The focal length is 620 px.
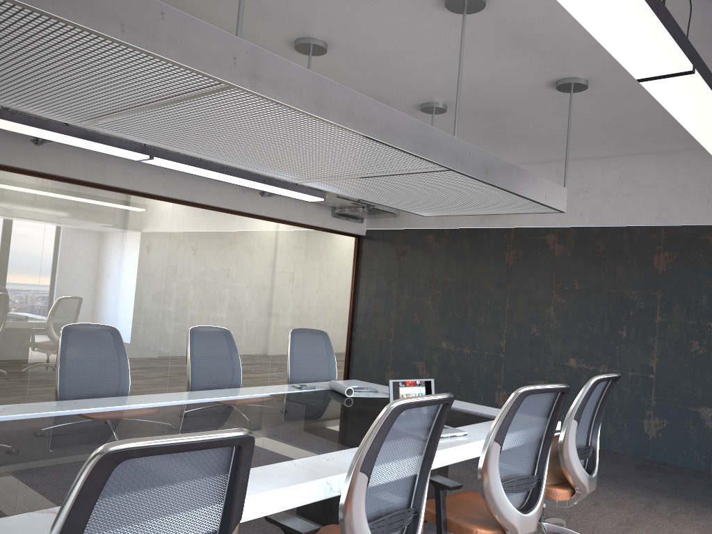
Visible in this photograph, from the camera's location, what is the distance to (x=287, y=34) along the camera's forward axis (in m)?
4.49

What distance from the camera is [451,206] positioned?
5.19 metres

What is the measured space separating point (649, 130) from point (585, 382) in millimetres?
2910

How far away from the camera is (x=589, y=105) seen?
547cm

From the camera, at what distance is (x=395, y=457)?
7.75 ft

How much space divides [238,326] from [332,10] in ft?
15.8

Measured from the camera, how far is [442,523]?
116 inches

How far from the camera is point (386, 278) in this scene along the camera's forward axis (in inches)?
364

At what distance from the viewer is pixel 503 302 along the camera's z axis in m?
7.95

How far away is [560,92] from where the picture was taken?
523cm

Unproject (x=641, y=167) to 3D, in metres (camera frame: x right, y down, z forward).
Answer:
(3.23, -1.13, 6.97)

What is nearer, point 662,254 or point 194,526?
point 194,526

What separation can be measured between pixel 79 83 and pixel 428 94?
3509 mm

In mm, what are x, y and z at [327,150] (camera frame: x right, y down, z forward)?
(-166, -669, 3545)

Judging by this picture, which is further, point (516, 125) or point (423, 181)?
point (516, 125)

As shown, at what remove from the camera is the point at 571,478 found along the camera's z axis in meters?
3.61

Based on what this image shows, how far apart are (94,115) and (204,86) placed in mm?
955

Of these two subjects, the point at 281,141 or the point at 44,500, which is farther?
the point at 281,141

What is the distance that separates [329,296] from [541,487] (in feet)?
20.9

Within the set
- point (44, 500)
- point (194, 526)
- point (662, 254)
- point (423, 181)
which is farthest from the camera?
point (662, 254)

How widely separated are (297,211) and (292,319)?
1.52 meters

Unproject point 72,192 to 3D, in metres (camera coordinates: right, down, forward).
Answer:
(-2.90, -0.76, 6.32)

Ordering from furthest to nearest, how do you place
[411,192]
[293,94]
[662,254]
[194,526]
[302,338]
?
[662,254]
[302,338]
[411,192]
[293,94]
[194,526]
